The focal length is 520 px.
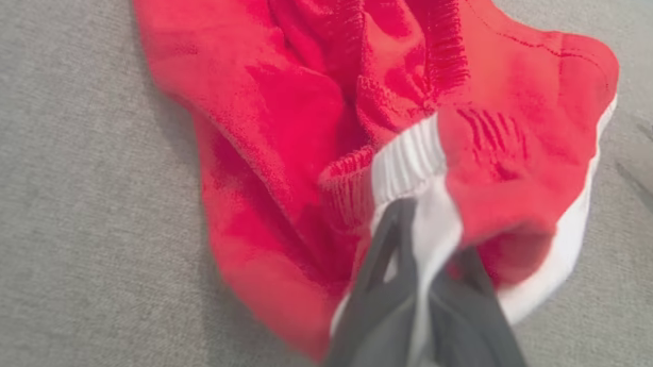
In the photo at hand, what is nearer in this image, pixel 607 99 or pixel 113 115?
pixel 113 115

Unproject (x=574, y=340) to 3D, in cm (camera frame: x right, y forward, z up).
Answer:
(9.9, 19.7, -6.4)

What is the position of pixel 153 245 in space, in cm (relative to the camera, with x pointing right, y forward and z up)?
(-5.4, 18.0, -2.0)

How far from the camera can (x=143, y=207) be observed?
184 mm

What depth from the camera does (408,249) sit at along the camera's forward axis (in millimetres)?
85

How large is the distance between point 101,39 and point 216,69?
0.05 m

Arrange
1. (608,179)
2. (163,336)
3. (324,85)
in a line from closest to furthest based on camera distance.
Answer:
(163,336), (324,85), (608,179)

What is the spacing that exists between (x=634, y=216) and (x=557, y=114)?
64mm

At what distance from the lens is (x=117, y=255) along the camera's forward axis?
0.577 feet

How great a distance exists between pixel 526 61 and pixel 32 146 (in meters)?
0.22

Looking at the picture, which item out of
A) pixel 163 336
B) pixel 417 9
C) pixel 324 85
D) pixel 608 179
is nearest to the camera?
pixel 163 336

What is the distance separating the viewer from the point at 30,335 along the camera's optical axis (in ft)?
0.53

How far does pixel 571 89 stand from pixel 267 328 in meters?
0.18

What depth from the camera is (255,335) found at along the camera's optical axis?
174 millimetres

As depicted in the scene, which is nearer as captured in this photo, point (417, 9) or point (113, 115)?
point (113, 115)

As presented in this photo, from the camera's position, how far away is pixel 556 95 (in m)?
0.25

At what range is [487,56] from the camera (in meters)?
0.27

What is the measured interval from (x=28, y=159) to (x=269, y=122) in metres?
0.07

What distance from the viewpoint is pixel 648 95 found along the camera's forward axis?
30.2cm

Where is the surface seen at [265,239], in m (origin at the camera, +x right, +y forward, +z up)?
(-0.019, 0.172, -0.018)

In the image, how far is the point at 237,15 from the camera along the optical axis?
0.735ft

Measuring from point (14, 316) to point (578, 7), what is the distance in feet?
1.19
